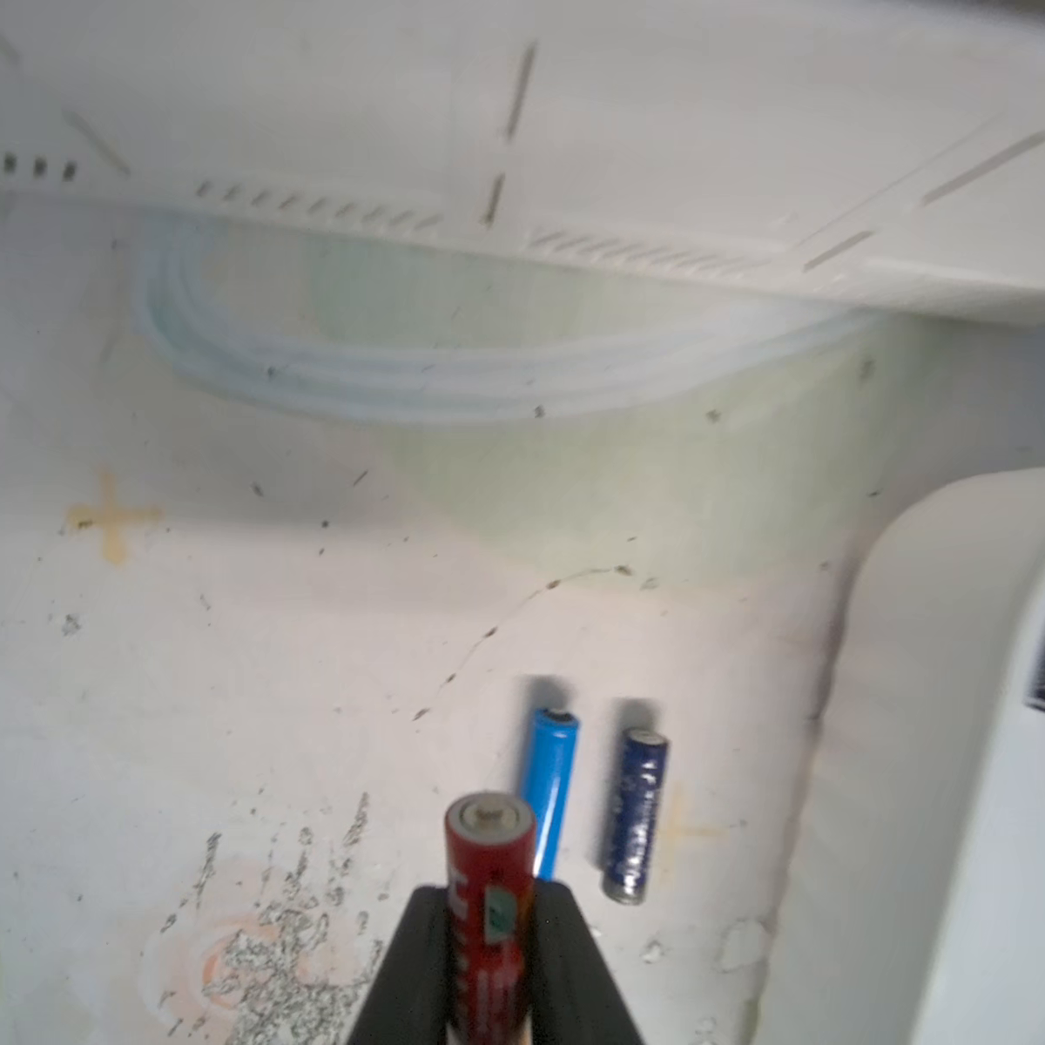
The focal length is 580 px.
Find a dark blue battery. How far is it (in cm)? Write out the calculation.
Pixel: (637, 799)
Endpoints: (621, 902), (648, 730)
Size in pixels = sqrt((648 - 621)^2 + (902 - 730)^2) = 174 px
True size ≈ 5.0 cm
Depth = focal length * true size / size in pixels = 580 * 5.0 / 174 = 16.7 cm
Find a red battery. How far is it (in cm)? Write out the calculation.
Pixel: (492, 821)
Endpoints: (449, 918), (529, 918)
Size in pixels = 529 - 449 = 80 px
True size ≈ 1.1 cm
Depth = focal length * true size / size in pixels = 580 * 1.1 / 80 = 8.0 cm
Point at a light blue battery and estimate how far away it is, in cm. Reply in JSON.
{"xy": [556, 727], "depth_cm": 16.4}
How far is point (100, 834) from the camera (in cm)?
16.9
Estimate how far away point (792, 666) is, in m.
0.180
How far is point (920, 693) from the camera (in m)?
0.137
